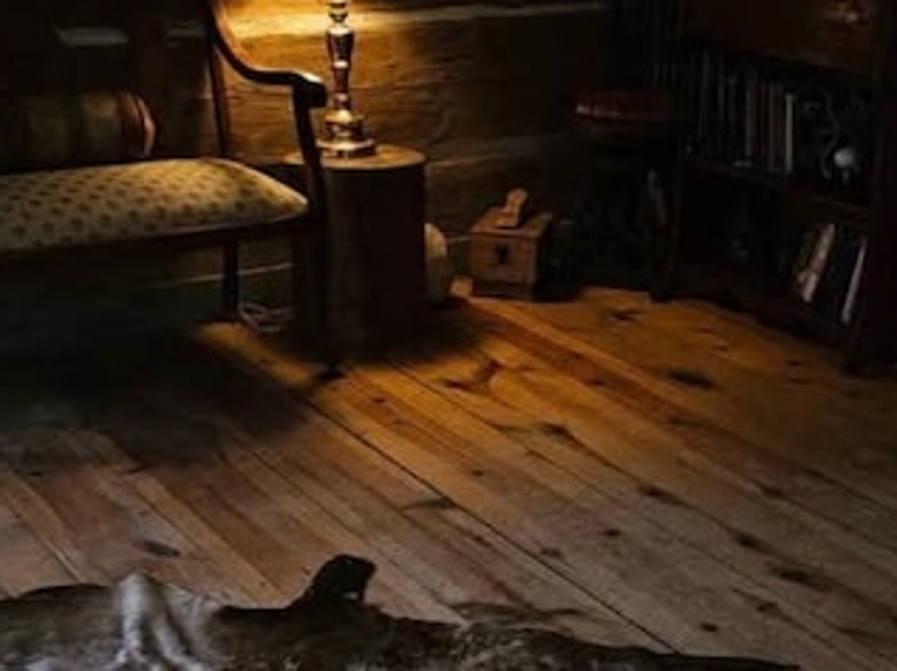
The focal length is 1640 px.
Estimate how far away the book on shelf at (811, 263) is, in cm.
458.2
